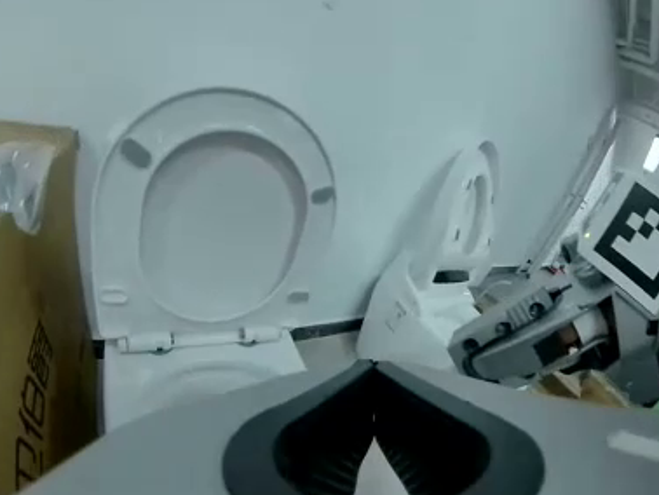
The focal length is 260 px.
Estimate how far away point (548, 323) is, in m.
0.158
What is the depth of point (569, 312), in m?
0.147
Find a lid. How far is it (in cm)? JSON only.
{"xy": [455, 232], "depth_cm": 84.1}
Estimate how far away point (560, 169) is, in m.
1.755
